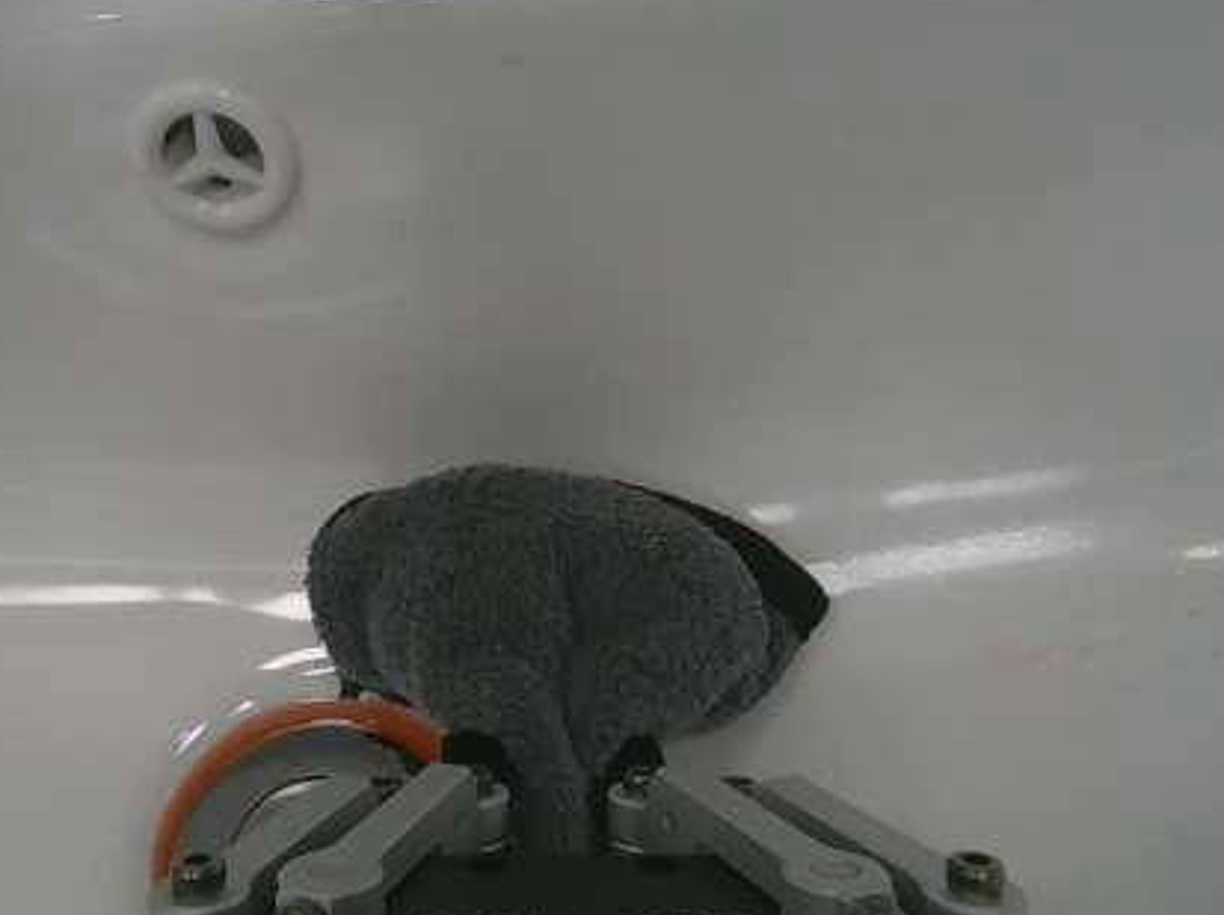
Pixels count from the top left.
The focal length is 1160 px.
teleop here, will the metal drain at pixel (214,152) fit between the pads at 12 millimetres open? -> Nope
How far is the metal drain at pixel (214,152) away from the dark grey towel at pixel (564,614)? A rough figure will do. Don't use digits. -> One hundred two millimetres
